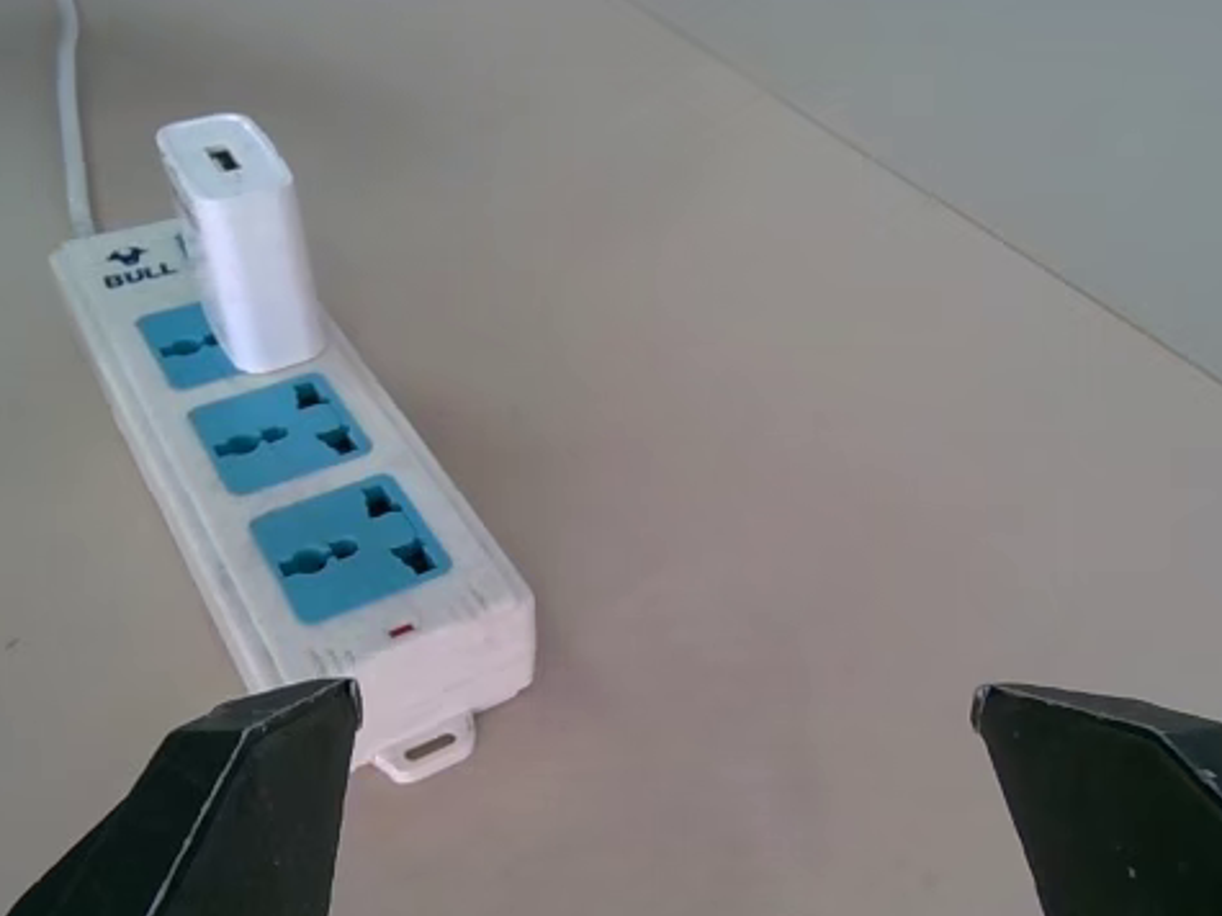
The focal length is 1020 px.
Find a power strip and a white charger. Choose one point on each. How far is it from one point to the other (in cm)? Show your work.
Power strip: pixel (335, 551), depth ≈ 21.2 cm
White charger: pixel (227, 171), depth ≈ 21.9 cm
Difference in the image plane ≈ 8.7 cm
Depth difference = 21.9 − 21.2 = 0.7 cm
Straight-line distance = √(difference in the image plane² + depth difference²) = √(8.7² + 0.7²) = 8.7 cm
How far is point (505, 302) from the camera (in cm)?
32.0
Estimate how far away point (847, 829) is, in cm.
21.4
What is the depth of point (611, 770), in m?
0.221
